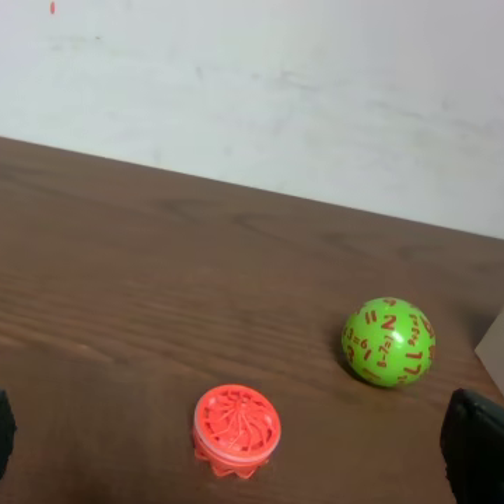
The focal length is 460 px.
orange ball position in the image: not found
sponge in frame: no
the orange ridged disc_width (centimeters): 5.2
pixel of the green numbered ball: (387, 343)
